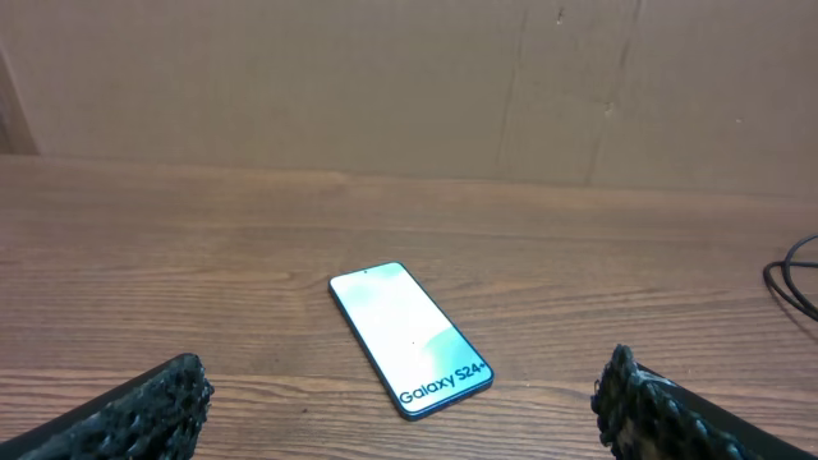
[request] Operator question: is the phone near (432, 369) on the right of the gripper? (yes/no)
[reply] yes
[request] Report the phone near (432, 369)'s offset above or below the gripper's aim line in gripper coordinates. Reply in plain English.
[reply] Go 14.7 centimeters down.
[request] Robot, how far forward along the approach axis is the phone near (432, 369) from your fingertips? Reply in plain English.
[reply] Roughly 15.1 centimeters.
